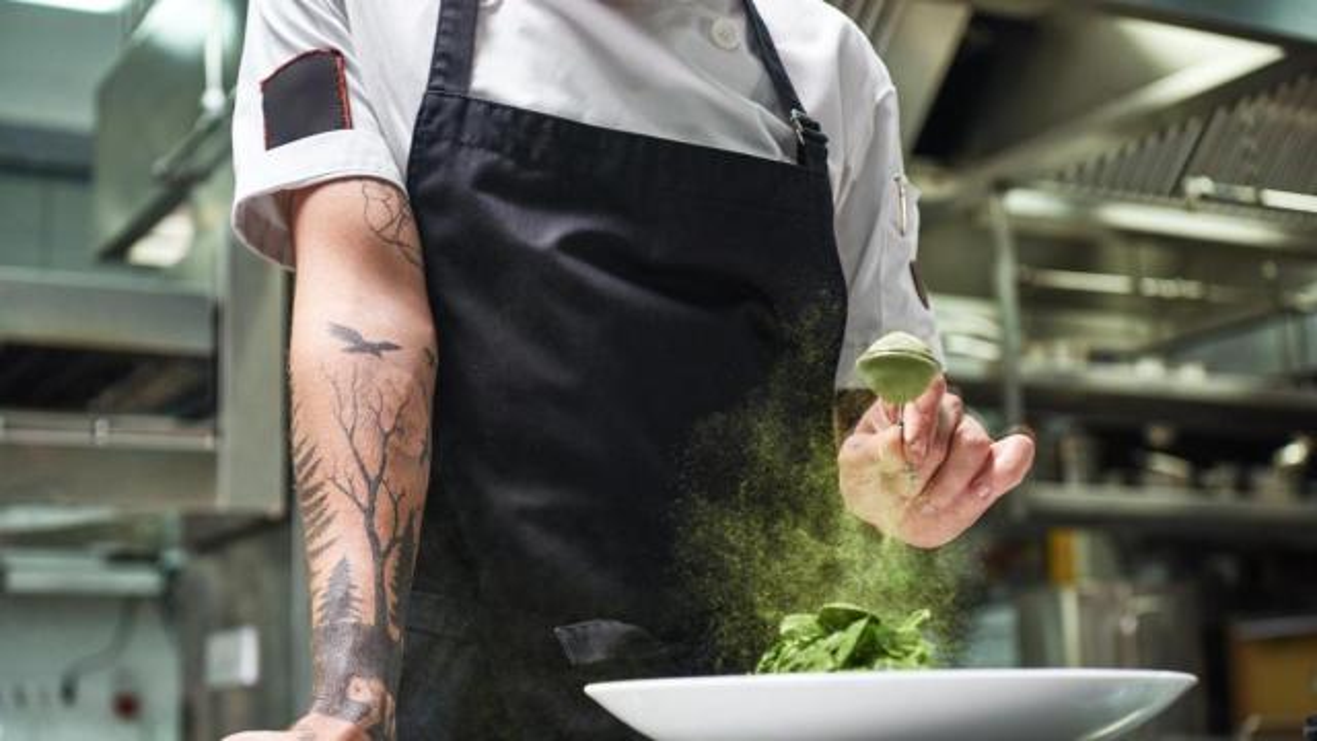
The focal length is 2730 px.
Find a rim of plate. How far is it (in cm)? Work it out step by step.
Pixel: (898, 678)
Edges: (585, 686), (1190, 674)
Apparent size = sqrt((1190 - 585)^2 + (686 - 674)^2) = 605 px
Real size ≈ 30.0 cm
Distance = focal length * real size / apparent size = 2730 * 30.0 / 605 = 135.4 cm
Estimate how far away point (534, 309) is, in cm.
177.7
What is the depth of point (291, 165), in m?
1.72
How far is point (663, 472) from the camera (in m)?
1.80
